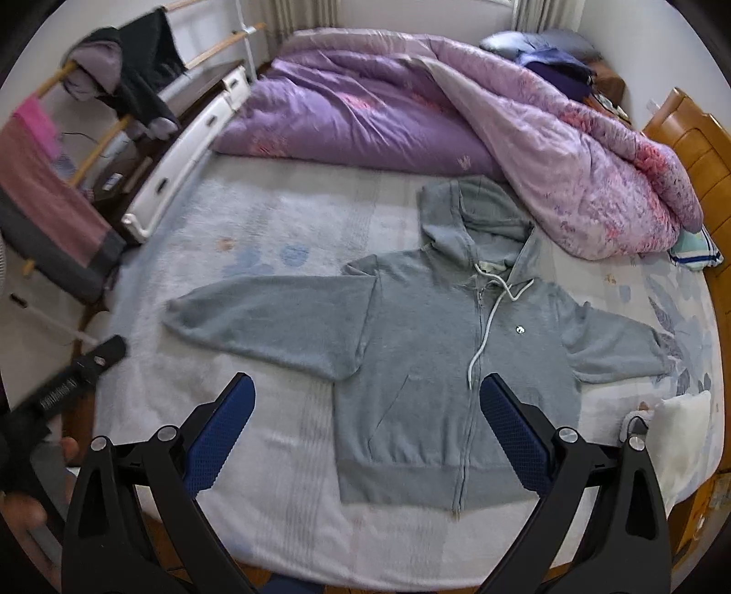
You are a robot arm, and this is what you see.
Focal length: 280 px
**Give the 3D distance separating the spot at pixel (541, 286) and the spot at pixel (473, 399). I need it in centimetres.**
28.9

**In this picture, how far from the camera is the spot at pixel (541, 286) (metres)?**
0.516

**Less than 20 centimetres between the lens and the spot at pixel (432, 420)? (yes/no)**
No.

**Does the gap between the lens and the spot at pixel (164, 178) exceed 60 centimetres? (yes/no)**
Yes.

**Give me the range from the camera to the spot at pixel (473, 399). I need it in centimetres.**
42.8

